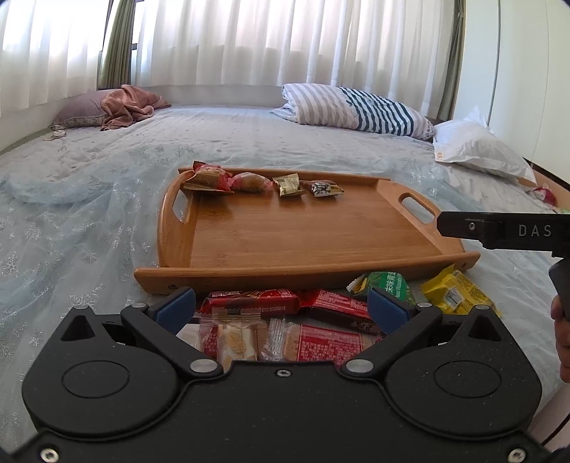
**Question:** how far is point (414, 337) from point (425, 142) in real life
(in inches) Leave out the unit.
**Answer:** 56.7

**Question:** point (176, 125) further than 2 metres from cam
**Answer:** No

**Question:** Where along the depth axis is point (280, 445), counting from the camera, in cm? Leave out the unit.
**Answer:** 3.6

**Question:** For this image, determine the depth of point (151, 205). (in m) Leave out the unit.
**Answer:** 0.315

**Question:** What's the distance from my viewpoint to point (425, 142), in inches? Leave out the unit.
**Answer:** 48.4

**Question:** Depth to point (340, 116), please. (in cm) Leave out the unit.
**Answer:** 118.4

